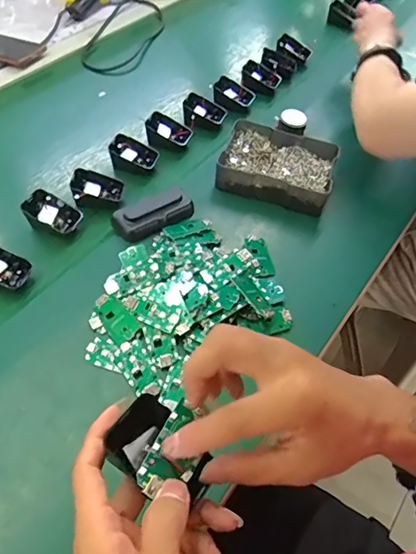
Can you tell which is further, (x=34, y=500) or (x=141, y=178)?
(x=141, y=178)

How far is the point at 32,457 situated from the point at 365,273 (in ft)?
1.497

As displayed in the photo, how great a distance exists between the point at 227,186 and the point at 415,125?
0.886 ft

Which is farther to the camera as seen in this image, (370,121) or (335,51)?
(335,51)

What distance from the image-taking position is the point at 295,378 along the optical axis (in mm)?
260

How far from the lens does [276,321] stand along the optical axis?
1.755 feet

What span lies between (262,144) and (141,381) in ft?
1.336

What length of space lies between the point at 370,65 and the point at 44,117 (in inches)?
22.50

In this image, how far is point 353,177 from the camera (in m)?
0.682

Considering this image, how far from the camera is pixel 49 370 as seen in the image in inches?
19.44

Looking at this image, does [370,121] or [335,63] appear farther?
[335,63]

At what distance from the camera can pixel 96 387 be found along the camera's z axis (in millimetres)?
485

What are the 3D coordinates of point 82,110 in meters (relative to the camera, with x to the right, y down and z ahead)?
(-0.226, -0.301, 0.835)

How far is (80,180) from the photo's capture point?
24.66 inches

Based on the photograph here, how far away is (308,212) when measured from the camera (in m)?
0.645

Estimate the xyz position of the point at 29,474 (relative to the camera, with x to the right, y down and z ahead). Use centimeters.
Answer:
(-16.2, 17.9, 43.3)

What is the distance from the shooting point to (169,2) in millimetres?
1078

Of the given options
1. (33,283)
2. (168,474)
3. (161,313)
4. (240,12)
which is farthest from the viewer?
(240,12)

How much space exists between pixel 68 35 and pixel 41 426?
810 millimetres

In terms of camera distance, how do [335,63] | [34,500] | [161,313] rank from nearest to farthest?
[34,500] → [161,313] → [335,63]

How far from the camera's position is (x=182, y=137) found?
0.729 metres

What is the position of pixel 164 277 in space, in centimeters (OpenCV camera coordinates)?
(-5.1, 0.0, 55.3)

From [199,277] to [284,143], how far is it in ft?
0.921
